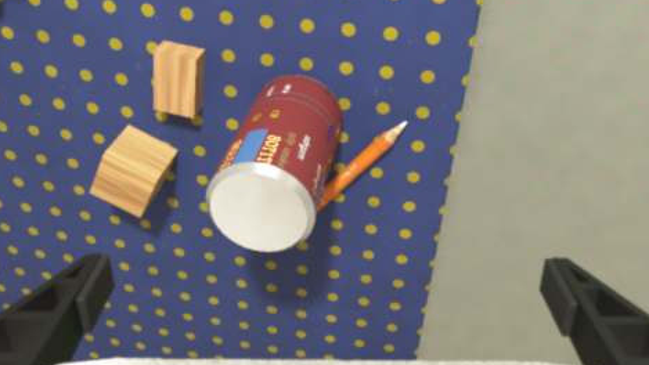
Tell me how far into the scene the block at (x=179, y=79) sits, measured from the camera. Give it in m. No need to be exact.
Its depth is about 0.44 metres.
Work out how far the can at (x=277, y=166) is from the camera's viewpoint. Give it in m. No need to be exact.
0.34 metres.
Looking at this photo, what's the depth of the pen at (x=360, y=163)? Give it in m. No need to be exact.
It's roughly 0.46 metres from the lens.
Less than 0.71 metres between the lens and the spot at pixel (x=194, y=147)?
yes
